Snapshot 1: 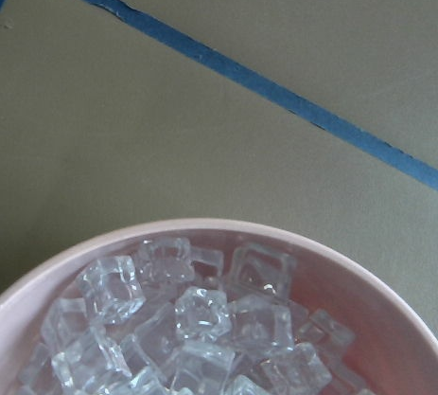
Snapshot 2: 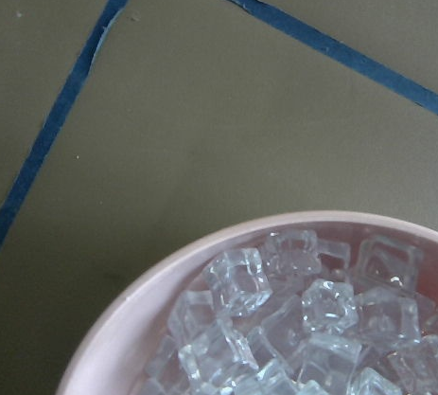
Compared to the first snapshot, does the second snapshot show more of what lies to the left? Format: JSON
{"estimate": "yes"}
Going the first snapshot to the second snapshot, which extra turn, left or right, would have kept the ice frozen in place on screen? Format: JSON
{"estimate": "right"}
